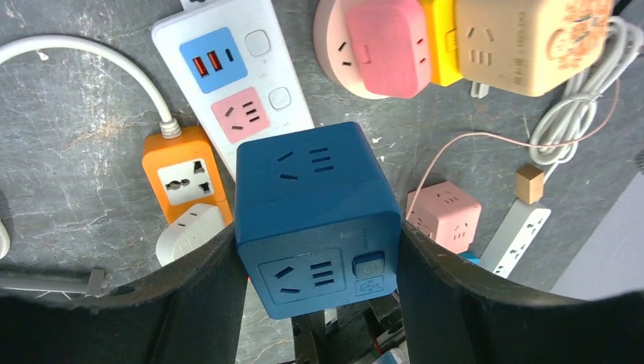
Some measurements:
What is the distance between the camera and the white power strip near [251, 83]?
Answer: 23.3 centimeters
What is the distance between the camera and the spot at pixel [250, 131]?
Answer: 25.1 centimeters
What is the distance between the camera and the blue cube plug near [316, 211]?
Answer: 11.3 centimeters
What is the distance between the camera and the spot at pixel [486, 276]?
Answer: 8.4 centimeters
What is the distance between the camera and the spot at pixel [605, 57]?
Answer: 37.7 centimeters
